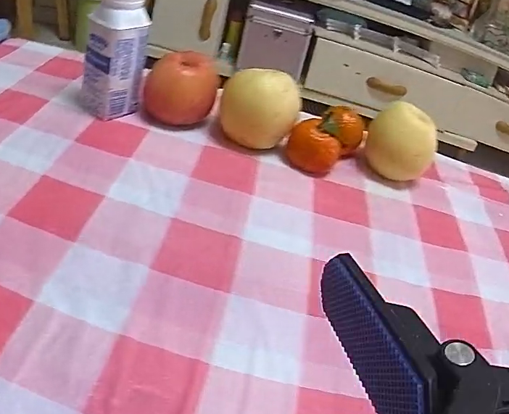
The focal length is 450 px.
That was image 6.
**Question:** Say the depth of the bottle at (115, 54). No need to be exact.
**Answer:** 372 millimeters

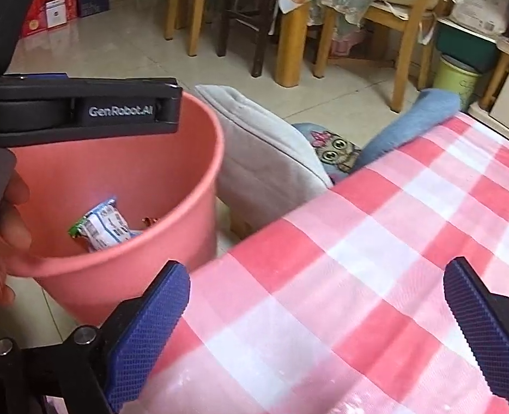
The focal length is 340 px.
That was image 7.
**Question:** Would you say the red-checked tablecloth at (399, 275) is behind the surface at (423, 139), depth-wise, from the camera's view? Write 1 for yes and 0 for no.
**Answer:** 0

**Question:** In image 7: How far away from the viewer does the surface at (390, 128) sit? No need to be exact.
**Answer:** 361 millimeters

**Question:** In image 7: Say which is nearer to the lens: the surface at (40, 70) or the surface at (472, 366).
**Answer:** the surface at (472, 366)

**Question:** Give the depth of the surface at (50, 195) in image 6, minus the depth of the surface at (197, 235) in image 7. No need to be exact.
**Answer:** 79 millimeters

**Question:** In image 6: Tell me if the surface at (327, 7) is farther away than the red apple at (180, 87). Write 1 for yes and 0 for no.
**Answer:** 1

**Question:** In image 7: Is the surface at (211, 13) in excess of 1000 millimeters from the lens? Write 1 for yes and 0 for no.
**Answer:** 1

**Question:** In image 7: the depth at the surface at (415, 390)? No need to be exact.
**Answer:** 171 millimeters

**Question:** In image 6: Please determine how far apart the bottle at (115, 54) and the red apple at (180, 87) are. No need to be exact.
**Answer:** 70 millimeters

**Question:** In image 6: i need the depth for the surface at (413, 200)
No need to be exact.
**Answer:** 454 millimeters

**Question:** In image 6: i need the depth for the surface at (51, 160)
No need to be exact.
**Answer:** 347 millimeters

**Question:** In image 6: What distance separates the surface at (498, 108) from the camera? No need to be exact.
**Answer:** 1432 millimeters

